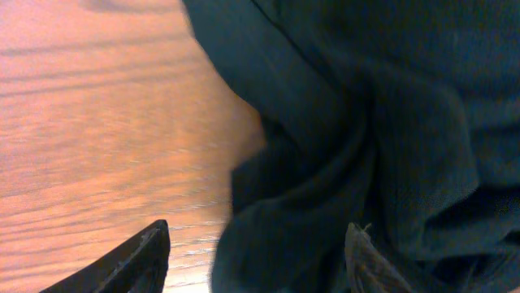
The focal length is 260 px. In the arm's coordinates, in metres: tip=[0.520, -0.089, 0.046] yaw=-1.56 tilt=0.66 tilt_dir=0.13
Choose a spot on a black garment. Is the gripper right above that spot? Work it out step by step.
Black garment: at (376, 80)
Spot straight below the gripper: (265, 231)
Error right in the picture: about 0.063 m
Error up in the picture: about 0.081 m
Picture right, in the arm's axes = (cos(yaw), sin(yaw)) = (cos(-1.56), sin(-1.56)) = (0.011, -1.000)
Picture up, in the arm's axes = (-sin(yaw), cos(yaw)) = (1.000, 0.011)
Move = error right * picture right + error up * picture up = 0.063 * (0.011, -1.000) + 0.081 * (1.000, 0.011) = (0.082, -0.062) m
Goal = tip + move = (0.520, -0.089) + (0.082, -0.062) = (0.602, -0.151) m
Length of the move = sqrt(0.082^2 + (-0.062)^2) = 0.103 m
Lined up (within 0.02 m)? 0.103 >= 0.02, so no
